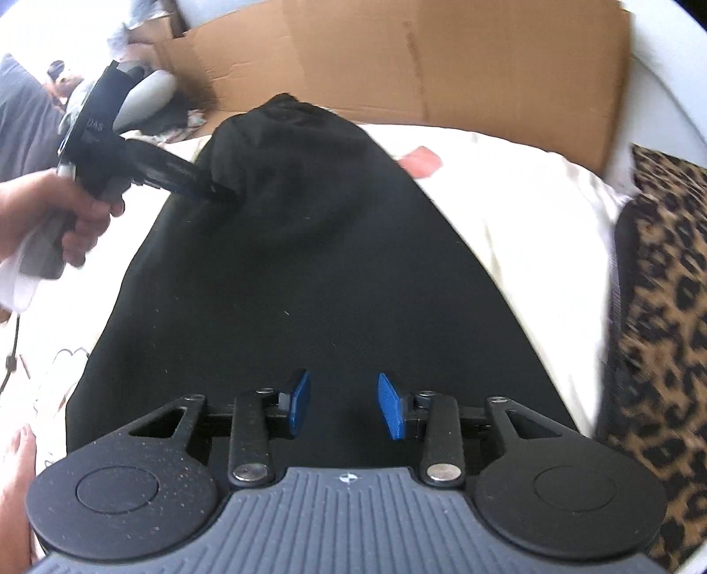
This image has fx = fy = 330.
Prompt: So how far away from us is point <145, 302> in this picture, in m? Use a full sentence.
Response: The z-distance from the camera to point <145, 302> is 0.250 m.

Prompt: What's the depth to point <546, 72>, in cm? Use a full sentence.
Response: Point <546, 72> appears at a camera distance of 21.6 cm.

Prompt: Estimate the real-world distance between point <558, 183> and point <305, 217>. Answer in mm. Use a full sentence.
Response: The estimated distance from point <305, 217> to point <558, 183> is 234 mm.

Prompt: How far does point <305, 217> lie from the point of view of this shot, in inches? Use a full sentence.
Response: From the lens, point <305, 217> is about 10.9 in away.

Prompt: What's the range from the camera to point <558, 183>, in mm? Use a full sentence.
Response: Relative to the camera, point <558, 183> sits at a depth of 242 mm.

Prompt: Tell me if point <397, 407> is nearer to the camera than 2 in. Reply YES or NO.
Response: NO

